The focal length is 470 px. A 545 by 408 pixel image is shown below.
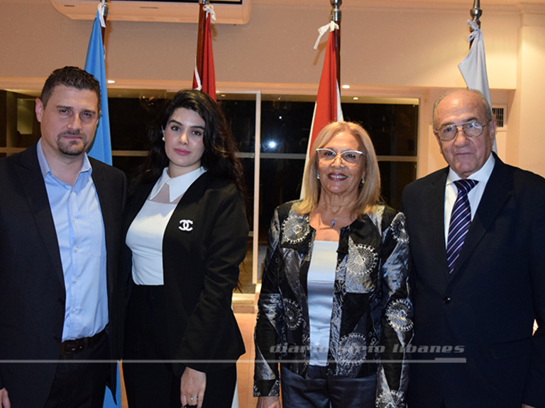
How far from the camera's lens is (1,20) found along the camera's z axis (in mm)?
4843

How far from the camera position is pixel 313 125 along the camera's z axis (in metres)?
3.09

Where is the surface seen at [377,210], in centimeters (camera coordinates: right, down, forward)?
(41, 2, 182)

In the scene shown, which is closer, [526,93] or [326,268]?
[326,268]

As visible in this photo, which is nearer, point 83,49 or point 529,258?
point 529,258

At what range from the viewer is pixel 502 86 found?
16.5 feet

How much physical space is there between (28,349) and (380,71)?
14.3ft

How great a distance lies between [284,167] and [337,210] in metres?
3.94

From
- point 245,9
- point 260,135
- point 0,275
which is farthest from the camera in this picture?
point 260,135

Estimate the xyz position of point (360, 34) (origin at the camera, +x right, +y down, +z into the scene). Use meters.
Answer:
(0.94, -1.81, 5.00)

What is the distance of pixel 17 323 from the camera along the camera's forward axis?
167cm

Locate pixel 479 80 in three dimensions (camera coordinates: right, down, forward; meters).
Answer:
(1.15, -0.69, 2.65)

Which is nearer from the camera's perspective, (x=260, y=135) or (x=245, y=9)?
(x=245, y=9)

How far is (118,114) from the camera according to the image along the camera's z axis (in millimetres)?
5610

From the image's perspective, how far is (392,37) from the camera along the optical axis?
5000 mm

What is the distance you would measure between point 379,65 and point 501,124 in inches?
60.9

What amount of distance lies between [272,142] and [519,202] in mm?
4118

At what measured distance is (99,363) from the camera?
1.88 m

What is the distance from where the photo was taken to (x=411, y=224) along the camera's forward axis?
1.90 metres

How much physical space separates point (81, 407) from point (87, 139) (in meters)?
1.08

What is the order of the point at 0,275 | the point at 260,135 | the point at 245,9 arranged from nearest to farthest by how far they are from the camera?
the point at 0,275, the point at 245,9, the point at 260,135

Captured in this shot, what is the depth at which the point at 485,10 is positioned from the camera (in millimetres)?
5030

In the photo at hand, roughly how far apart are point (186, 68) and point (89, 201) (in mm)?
3414
